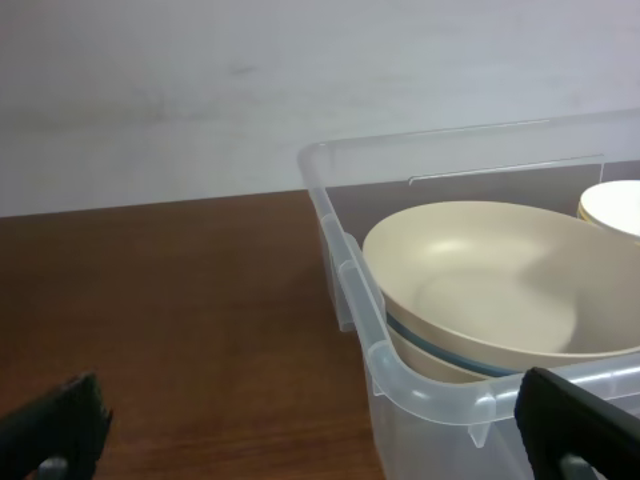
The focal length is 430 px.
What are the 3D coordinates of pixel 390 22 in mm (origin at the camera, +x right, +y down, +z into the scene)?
(87, -270, 534)

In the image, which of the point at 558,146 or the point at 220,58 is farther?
the point at 220,58

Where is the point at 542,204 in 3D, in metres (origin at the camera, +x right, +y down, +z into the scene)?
(0.219, -0.035, 0.426)

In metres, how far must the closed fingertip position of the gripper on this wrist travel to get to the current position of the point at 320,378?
0.236

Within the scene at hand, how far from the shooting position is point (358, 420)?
28.8cm

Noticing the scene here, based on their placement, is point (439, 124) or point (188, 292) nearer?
point (188, 292)

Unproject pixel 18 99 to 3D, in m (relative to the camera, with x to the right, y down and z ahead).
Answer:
(-0.386, -0.180, 0.545)

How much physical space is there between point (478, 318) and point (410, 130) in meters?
0.350

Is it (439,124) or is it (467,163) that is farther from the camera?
(439,124)

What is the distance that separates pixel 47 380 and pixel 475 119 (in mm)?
579

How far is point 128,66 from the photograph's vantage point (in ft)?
1.759

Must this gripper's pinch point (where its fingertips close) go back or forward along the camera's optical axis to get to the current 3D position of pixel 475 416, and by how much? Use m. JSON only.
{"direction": "forward", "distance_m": 0.040}

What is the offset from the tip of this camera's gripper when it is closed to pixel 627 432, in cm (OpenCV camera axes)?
(4.8, -0.5, -3.0)

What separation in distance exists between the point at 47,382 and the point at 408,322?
11.10 inches

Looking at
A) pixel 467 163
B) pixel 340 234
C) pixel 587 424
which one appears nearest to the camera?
pixel 587 424

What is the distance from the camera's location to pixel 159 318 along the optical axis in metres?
0.389

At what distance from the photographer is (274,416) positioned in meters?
0.293

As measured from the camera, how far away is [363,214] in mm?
402

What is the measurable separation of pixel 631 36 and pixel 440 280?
0.475 metres

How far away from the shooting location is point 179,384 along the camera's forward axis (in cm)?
32.3

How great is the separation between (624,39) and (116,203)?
2.386 ft

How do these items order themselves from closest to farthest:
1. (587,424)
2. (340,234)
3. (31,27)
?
(587,424)
(340,234)
(31,27)

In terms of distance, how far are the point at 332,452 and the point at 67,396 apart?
8.71 inches

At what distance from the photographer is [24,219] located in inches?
23.83

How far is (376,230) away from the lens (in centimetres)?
35.0

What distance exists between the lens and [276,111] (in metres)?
0.576

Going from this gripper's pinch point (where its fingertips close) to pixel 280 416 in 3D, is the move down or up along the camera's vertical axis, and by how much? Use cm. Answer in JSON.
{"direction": "down", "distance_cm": 8.6}
